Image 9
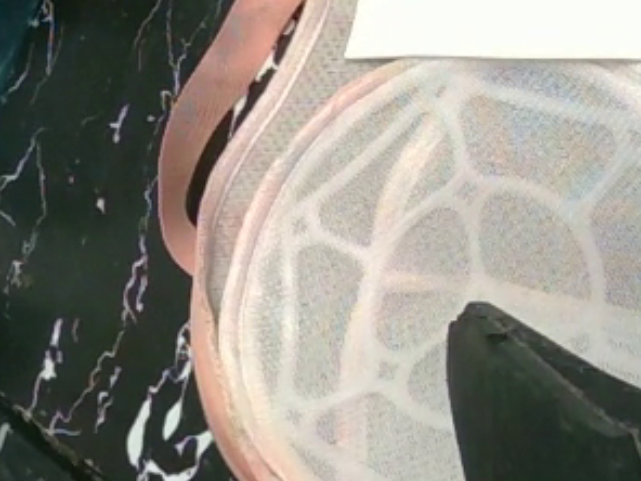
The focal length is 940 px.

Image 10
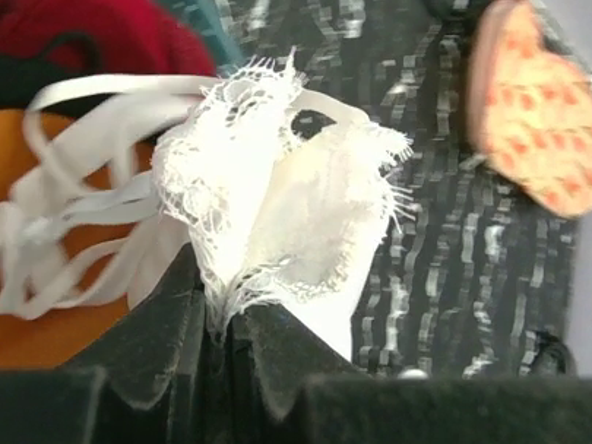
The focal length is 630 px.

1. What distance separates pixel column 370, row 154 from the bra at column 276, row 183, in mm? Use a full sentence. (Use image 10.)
The direct distance between pixel column 370, row 154 and the bra at column 276, row 183 works out to 19mm.
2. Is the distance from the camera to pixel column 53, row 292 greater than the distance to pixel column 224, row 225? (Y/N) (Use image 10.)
Y.
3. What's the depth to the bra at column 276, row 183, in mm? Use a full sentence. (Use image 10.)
The range from the camera to the bra at column 276, row 183 is 127mm.
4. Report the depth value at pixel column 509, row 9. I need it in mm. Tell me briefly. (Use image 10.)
Measured from the camera, pixel column 509, row 9 is 635mm away.
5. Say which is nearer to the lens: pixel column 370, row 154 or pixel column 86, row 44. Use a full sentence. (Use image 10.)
Of the two, pixel column 370, row 154 and pixel column 86, row 44, the one nearest the camera is pixel column 370, row 154.
